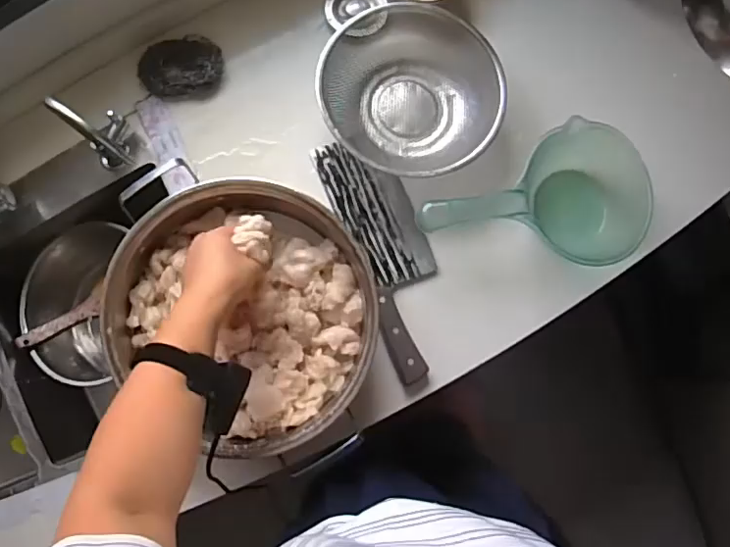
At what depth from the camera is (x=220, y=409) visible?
20.98 inches

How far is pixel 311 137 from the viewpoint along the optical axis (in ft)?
2.450

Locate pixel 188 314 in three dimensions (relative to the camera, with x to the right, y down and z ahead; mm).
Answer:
(-156, 38, 520)

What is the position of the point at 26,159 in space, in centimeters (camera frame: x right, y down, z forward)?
(-46.3, -15.3, 72.6)

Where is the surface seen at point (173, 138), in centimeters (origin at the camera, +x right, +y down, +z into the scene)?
(-24.8, -17.5, 74.4)

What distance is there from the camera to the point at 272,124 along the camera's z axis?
2.462 feet

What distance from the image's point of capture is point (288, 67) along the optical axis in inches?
29.71

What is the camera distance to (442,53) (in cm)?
74.3

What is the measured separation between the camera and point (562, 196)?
0.736 metres

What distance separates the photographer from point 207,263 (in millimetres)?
574

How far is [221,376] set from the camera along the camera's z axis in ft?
1.727

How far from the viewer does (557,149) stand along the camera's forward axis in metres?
0.696
